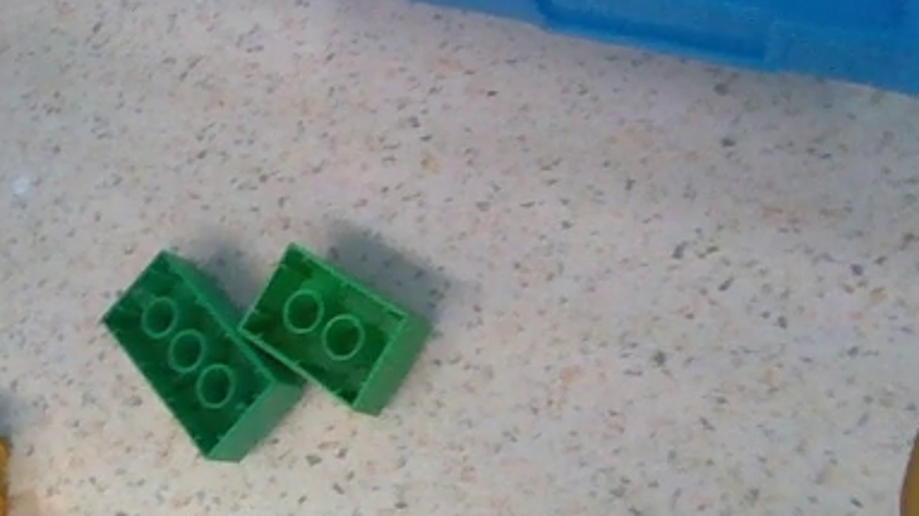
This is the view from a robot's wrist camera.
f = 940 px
[request] How far ahead of the fingertips is the spot at x=658, y=3, measured along the gripper's pointing direction? Give it in mm. Number only.
[reply] 174
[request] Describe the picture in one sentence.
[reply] Two green toy bricks lie with their hollow undersides showing on a pale speckled surface, with part of a blue object at the top edge.
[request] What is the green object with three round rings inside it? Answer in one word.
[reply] Brick
[request] Is the spot at x=658, y=3 on the gripper's line, within 30 millimetres?
[reply] no
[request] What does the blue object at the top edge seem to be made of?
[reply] It seems to be made of plastic.
